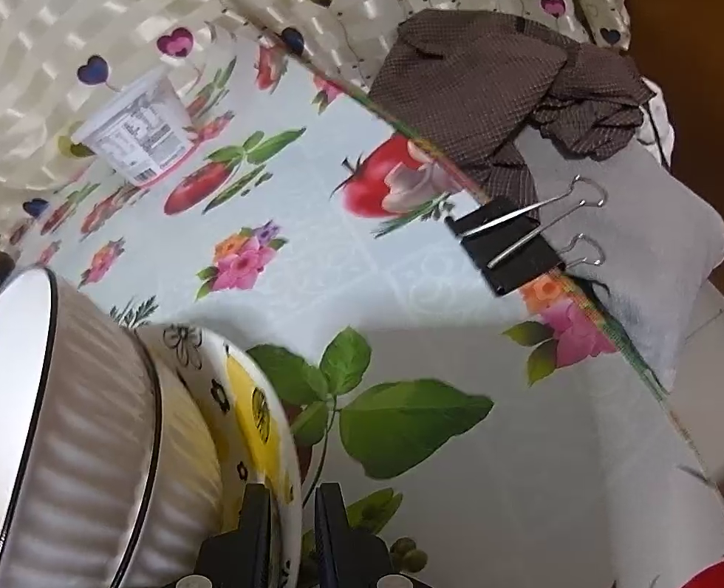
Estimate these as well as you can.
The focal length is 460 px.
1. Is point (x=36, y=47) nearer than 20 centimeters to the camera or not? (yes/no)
No.
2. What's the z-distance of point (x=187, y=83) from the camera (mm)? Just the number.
596
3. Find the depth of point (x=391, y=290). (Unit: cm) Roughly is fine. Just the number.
19
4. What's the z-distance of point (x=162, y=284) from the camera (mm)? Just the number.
268
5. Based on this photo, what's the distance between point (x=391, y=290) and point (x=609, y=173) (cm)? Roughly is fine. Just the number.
43
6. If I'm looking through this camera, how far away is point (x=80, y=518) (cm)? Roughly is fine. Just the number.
6
